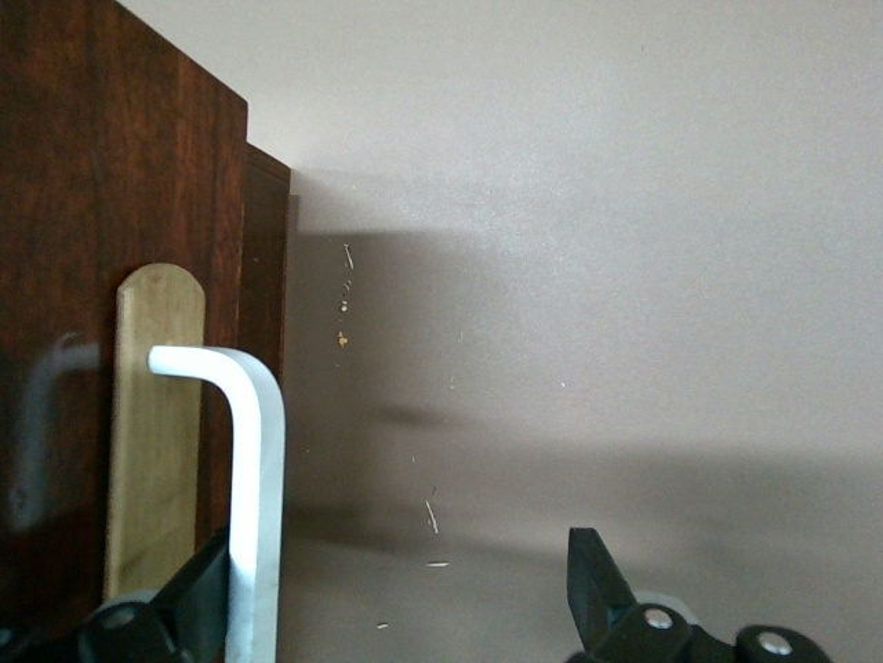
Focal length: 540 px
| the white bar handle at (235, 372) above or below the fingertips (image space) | above |
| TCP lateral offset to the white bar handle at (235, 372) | left: 4.3 centimetres |
